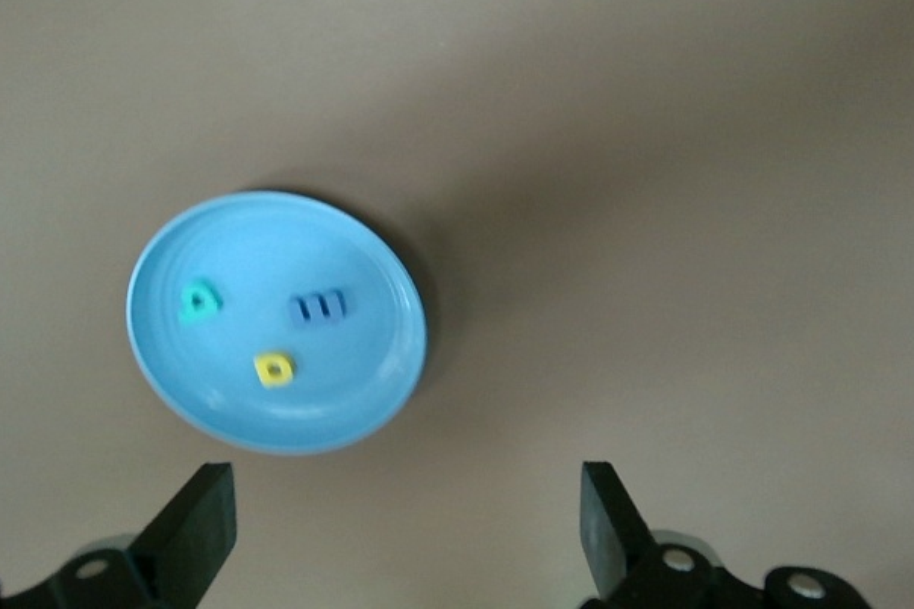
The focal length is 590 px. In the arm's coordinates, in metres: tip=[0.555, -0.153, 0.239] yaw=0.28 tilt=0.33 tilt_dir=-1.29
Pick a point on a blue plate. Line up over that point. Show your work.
Blue plate: at (170, 352)
Going straight down, the gripper lands at: (429, 198)
Offset right in the picture ≈ -0.184 m
Offset up in the picture ≈ -0.101 m
Picture right, in the arm's axes = (cos(yaw), sin(yaw)) = (cos(0.28), sin(0.28)) = (0.961, 0.276)
Picture up, in the arm's axes = (-sin(yaw), cos(yaw)) = (-0.276, 0.961)
Move = offset right × picture right + offset up × picture up = -0.184 × (0.961, 0.276) + (-0.101) × (-0.276, 0.961) = (-0.149, -0.148) m
Target = tip + move = (0.555, -0.153) + (-0.149, -0.148) = (0.406, -0.301) m
Distance to move = √((-0.149)² + (-0.148)²) = 0.210 m
Already lined up (within 0.02 m)? 0.210 ≥ 0.02, so no
